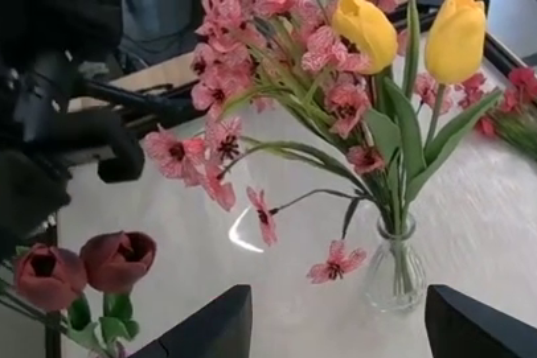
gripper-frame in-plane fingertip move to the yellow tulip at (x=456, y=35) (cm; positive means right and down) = [+7.1, -7.6]
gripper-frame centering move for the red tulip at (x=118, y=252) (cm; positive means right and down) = [-11.3, +3.4]
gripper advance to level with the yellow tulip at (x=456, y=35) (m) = 0.165
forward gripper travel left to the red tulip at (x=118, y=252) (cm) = 11.6
